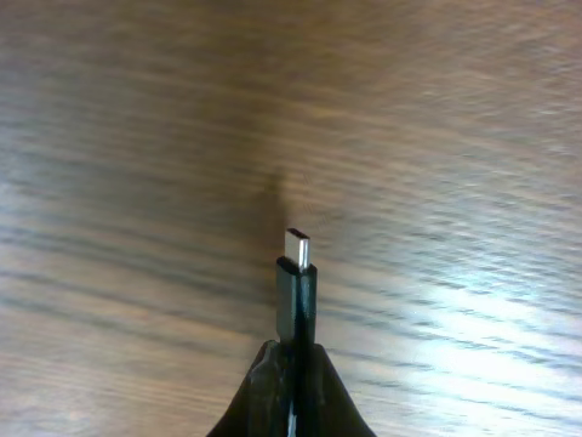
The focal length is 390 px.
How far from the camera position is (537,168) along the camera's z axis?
8.5 centimetres

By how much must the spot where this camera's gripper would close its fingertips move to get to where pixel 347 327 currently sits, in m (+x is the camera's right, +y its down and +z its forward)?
(0.013, -0.005, 0.011)

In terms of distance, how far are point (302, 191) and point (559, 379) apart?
0.302 feet

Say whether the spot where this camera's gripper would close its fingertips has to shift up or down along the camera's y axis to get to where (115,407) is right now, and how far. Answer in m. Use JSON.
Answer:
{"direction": "down", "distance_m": 0.025}

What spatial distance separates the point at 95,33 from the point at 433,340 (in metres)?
0.11

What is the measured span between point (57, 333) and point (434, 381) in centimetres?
10.9

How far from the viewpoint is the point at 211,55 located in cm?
8.0

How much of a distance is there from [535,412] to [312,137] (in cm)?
10.6

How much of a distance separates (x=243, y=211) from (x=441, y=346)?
0.07m

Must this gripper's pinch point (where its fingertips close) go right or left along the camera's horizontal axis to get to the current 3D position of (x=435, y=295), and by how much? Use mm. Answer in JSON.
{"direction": "right", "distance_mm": 35}

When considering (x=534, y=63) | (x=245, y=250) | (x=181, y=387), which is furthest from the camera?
(x=181, y=387)

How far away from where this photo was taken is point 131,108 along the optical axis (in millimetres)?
85

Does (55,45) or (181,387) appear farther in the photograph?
(181,387)

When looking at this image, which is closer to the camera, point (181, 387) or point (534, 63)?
point (534, 63)

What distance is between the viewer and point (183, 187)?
0.302ft

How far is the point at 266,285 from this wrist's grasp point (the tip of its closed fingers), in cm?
2.0

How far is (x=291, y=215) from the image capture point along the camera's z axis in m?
0.09

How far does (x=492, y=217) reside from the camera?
9.0 centimetres

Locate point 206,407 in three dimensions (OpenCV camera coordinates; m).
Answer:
(-0.026, 0.059, 0.122)

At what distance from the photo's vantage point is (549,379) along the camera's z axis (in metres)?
0.11

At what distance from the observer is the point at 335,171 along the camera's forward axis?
0.09 meters

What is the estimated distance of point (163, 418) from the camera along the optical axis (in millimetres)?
126

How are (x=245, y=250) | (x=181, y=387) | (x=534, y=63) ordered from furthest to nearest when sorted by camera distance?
1. (x=181, y=387)
2. (x=245, y=250)
3. (x=534, y=63)

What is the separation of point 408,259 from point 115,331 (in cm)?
8.3

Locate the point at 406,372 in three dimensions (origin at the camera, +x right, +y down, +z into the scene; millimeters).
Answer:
(33, 44, 112)

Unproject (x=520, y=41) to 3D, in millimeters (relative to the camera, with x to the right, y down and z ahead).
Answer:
(45, -34, 75)

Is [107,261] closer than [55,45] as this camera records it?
No
